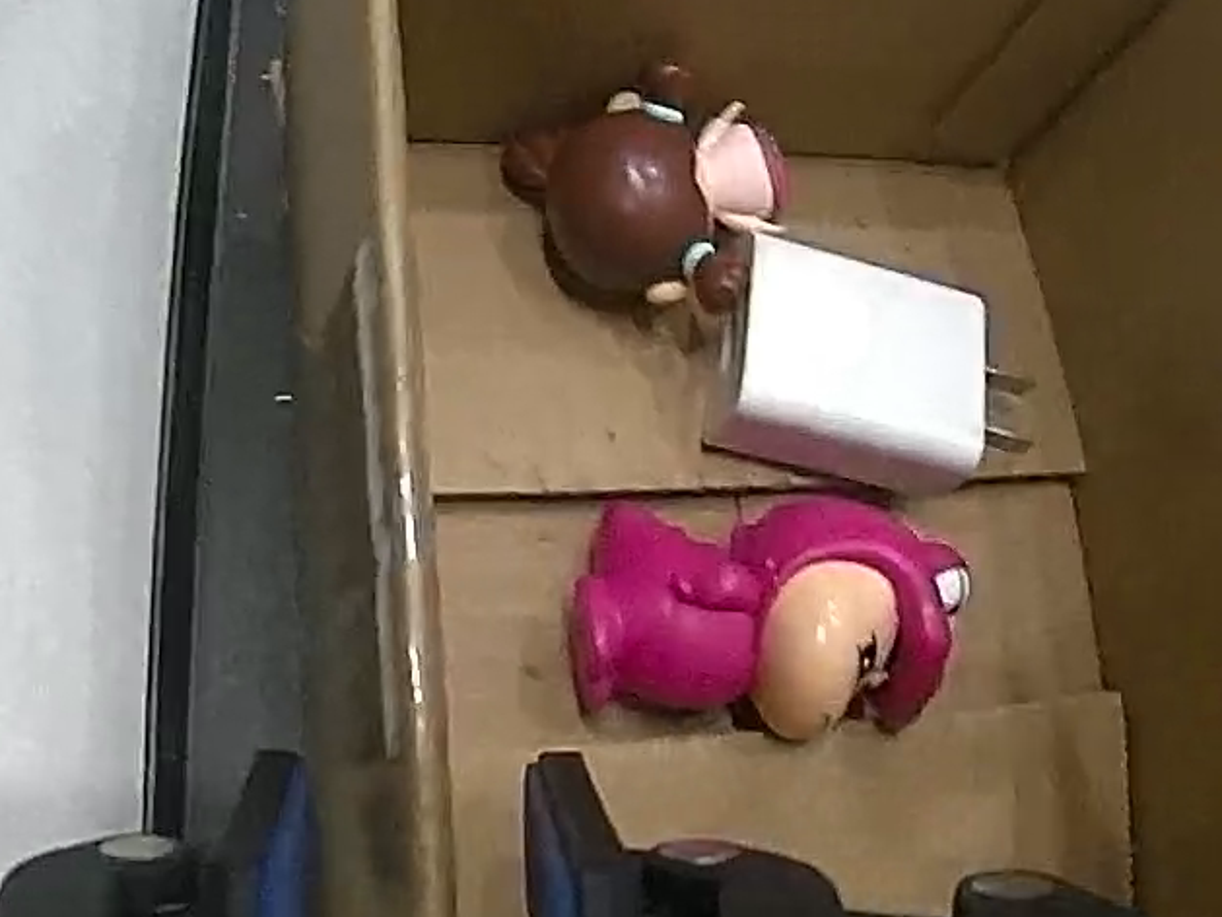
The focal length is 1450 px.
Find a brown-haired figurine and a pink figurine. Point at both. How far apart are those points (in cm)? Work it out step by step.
Brown-haired figurine: at (647, 195), depth ≈ 23.9 cm
Pink figurine: at (820, 607), depth ≈ 21.8 cm
Difference in the image plane ≈ 7.1 cm
Depth difference = 23.9 − 21.8 = 2.1 cm
Total distance = √(difference in the image plane² + depth difference²) = √(7.1² + 2.1²) = 7.4 cm
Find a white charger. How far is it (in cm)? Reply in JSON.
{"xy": [851, 370], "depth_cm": 23.7}
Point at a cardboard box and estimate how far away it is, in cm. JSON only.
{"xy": [1036, 80], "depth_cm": 25.1}
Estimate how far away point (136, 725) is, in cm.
24.1
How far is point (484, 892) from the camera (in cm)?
21.8
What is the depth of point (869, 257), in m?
0.269
